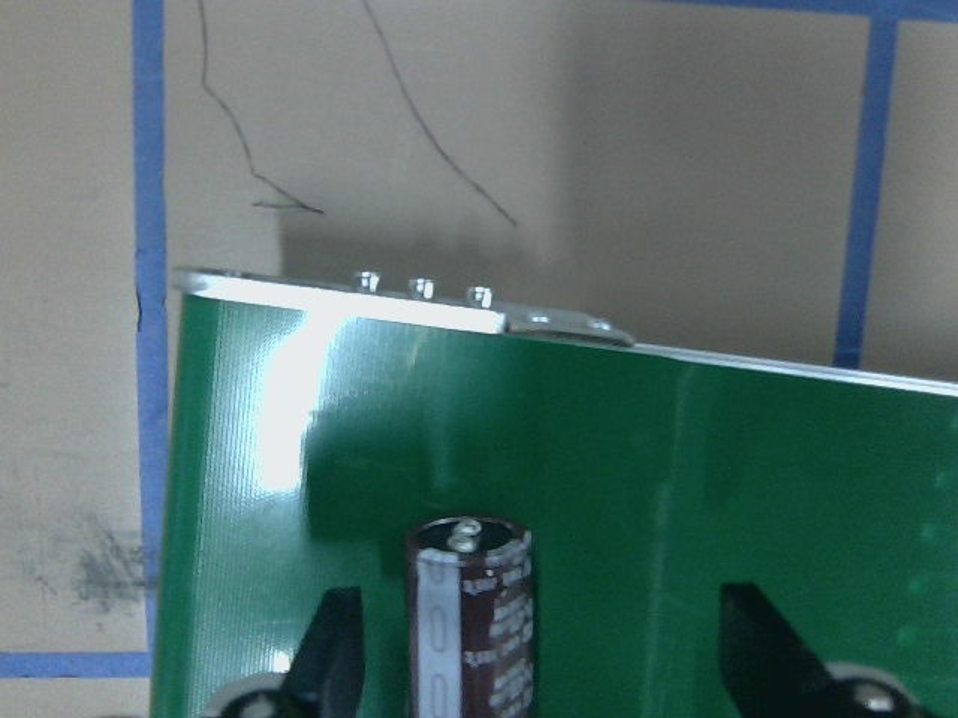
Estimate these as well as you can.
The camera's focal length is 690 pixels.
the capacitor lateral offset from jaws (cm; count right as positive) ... -1.5
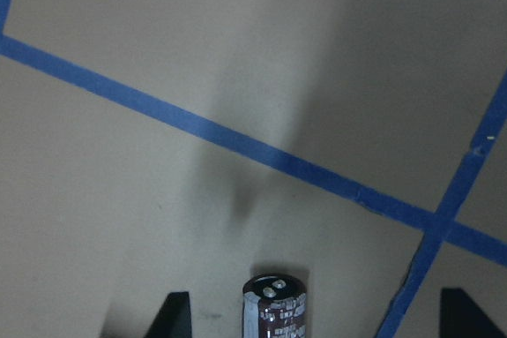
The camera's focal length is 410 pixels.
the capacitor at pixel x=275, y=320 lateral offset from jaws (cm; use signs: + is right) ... -1.4
